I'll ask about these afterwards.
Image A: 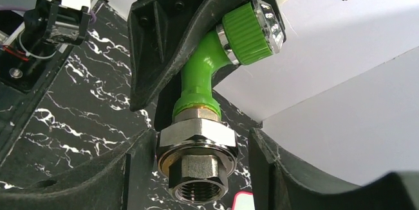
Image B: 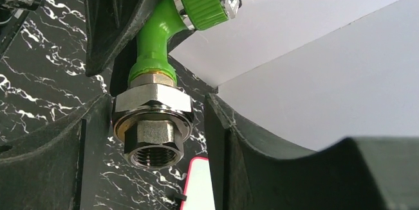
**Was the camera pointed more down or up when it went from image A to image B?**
down

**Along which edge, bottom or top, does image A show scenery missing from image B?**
top

